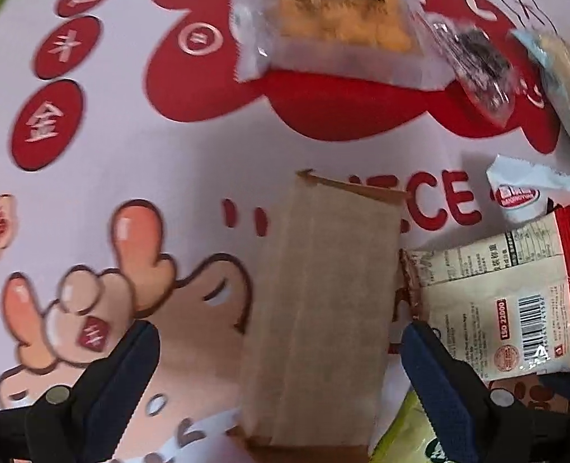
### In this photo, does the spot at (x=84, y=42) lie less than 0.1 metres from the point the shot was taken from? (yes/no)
no

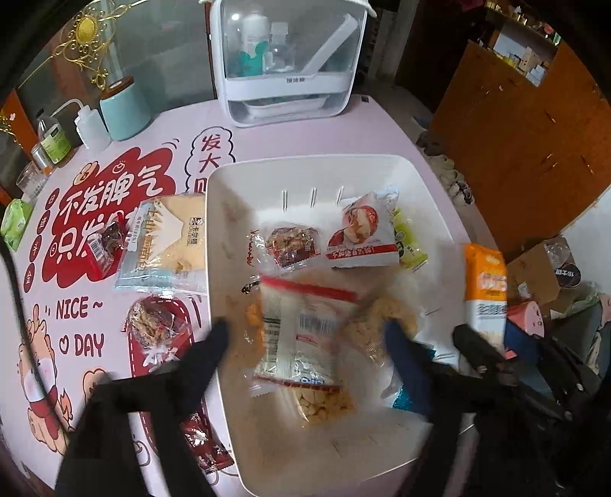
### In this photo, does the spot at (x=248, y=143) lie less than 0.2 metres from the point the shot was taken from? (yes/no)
no

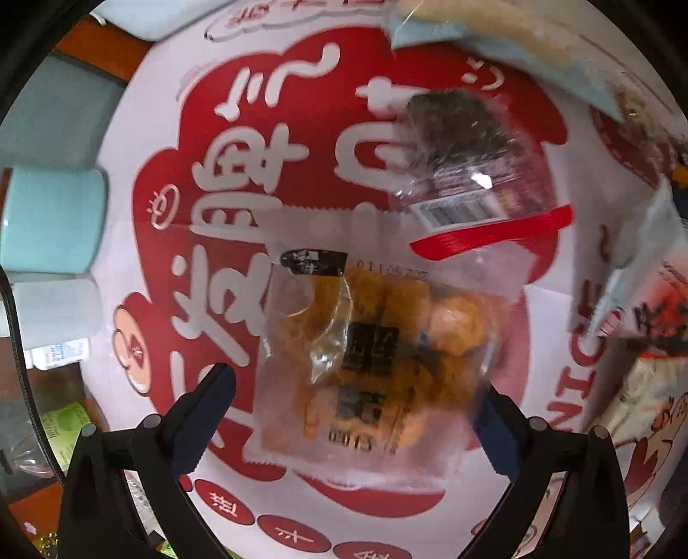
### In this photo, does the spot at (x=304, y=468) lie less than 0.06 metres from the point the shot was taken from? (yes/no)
no

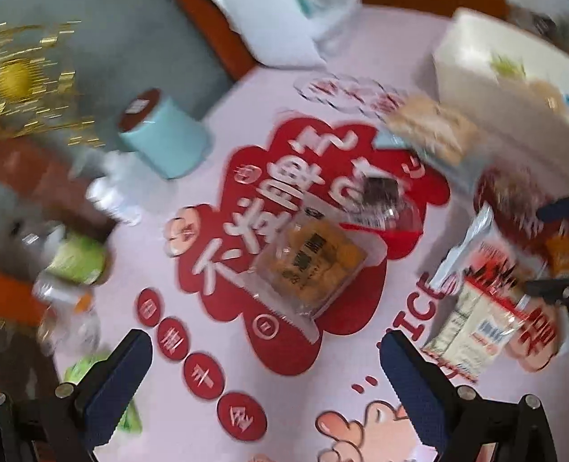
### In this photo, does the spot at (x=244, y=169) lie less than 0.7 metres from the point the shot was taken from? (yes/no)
yes

